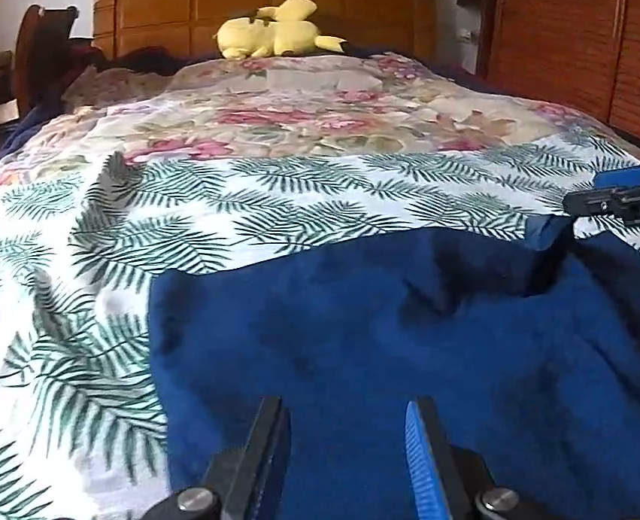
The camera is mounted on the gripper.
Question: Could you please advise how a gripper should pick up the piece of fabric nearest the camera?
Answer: Pinch an edge or corner gently.

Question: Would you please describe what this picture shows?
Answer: A robot gripper is held over a dark blue cloth on a bed with patterned covers, with a yellow plush toy near the wooden headboard.

Question: Now determine: the spot at (469,226) or the palm-leaf bed cover seen at (55,335), which is farther from the camera? Answer in JSON.
Answer: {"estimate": "spot at (469,226)"}

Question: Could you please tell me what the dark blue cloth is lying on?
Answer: The dark blue cloth is lying on a white cover with a green leaf pattern.

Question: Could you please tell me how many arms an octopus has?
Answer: Eight arms.

